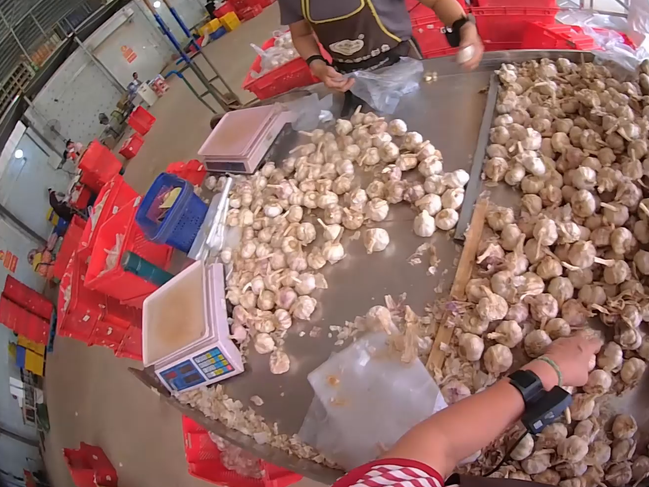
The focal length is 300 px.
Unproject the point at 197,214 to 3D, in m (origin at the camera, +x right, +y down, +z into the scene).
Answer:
(-0.445, -0.095, 0.986)

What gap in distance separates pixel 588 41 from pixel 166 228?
2.10 metres

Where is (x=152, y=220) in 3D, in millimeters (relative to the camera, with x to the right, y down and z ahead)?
(-686, -82, 1056)

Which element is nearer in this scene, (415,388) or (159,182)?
(415,388)

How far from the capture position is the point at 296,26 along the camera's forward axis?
2.851ft

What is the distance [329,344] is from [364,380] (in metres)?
0.12

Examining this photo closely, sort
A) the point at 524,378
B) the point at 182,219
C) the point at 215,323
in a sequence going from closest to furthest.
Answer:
the point at 524,378 → the point at 215,323 → the point at 182,219

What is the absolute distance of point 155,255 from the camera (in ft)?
4.61

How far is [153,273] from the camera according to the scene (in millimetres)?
915

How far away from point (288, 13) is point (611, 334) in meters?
1.18

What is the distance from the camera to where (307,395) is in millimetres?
613

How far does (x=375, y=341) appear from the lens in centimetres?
58.4

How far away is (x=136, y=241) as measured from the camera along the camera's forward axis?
1.34m

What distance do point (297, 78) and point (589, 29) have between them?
2.00 meters

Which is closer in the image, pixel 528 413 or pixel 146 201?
pixel 528 413

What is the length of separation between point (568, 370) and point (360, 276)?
48.1cm

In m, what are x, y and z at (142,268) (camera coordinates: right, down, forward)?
(-0.617, 0.083, 0.880)

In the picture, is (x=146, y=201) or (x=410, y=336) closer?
(x=410, y=336)

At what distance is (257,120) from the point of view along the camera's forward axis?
1039 millimetres

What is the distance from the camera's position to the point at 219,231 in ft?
3.00

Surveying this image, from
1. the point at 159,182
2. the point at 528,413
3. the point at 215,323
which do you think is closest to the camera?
the point at 528,413

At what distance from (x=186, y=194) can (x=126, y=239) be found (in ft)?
2.15

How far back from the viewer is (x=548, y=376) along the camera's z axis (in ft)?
0.99
